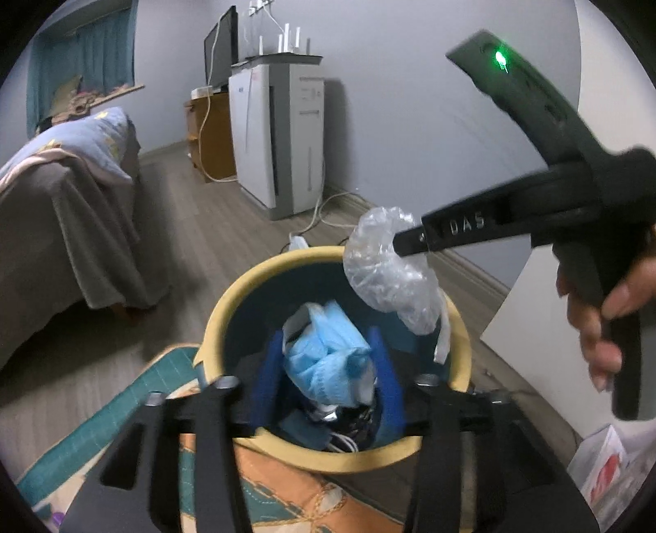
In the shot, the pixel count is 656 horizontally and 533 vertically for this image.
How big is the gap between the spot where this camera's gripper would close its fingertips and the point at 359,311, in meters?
0.239

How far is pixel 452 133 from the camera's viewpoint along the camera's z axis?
510 millimetres

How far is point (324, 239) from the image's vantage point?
817 mm

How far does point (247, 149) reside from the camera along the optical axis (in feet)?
2.787

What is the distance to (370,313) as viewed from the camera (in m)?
0.358

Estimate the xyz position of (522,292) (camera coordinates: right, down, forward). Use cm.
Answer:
(38.0, 4.3, 38.5)

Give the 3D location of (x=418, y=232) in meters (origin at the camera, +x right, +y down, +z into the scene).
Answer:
(0.059, -0.025, 0.155)

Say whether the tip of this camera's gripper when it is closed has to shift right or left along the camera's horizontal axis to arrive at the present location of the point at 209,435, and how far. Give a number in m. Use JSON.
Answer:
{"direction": "left", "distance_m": 0.034}

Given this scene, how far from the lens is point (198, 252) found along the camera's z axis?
2.468ft

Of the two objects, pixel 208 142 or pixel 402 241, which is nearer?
pixel 402 241

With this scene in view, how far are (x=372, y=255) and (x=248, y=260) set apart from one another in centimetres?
59.3

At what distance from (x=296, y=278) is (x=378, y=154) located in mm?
599

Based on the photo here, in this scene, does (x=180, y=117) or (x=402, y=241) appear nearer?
(x=402, y=241)

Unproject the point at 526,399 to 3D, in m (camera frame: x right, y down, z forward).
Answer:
(0.439, 0.286, 0.373)

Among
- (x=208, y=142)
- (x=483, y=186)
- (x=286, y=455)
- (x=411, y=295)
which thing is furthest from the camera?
(x=208, y=142)

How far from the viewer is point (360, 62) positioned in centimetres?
59.7

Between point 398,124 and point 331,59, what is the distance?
1.270ft

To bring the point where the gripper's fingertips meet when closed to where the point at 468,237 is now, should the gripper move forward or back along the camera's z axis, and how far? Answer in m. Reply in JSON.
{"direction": "back", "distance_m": 0.043}

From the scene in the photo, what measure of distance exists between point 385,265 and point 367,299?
0.110 ft

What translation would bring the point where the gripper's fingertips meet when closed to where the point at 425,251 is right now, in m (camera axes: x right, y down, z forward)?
(0.065, -0.048, 0.028)

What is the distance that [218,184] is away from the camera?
1.220 m

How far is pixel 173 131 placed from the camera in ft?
6.932

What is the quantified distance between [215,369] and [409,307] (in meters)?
0.167

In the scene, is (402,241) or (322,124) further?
(322,124)

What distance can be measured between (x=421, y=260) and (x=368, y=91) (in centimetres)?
71.7

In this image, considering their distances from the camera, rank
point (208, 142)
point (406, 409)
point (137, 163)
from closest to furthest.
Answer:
1. point (406, 409)
2. point (208, 142)
3. point (137, 163)

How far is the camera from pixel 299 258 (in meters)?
0.311
